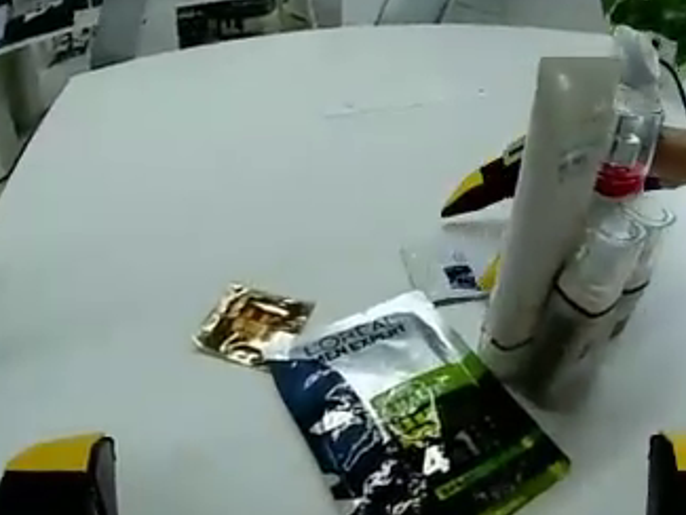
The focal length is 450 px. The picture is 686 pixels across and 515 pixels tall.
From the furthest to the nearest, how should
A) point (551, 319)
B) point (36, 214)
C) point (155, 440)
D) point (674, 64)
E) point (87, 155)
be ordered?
point (674, 64) → point (87, 155) → point (36, 214) → point (155, 440) → point (551, 319)

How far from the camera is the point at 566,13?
2.349 meters

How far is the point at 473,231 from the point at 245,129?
0.321 m

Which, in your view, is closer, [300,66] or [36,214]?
[36,214]

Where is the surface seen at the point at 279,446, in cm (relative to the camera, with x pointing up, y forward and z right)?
(-10.1, 22.3, -3.5)

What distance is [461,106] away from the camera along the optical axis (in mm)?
600

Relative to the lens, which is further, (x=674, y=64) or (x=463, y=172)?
(x=674, y=64)

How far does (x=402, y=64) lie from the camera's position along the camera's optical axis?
2.560 feet

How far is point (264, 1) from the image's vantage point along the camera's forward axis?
114.14 inches

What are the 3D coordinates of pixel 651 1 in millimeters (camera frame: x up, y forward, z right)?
(582, 705, 687)

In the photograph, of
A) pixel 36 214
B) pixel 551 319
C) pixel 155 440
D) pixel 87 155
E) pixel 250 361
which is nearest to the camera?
pixel 551 319

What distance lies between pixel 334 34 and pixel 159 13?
4.732ft

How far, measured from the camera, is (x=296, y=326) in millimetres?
290

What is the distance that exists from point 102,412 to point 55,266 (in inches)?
6.74

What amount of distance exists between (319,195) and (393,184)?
0.073 metres

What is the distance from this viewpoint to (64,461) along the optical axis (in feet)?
0.268

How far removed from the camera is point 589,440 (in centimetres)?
21.1

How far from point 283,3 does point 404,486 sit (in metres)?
3.537

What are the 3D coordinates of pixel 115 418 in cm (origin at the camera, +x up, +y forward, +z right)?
(-9.7, 23.1, -13.9)

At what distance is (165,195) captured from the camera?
0.422m

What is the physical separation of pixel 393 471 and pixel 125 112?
65.2 cm

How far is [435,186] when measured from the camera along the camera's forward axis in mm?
422

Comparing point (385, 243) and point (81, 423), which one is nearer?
point (81, 423)
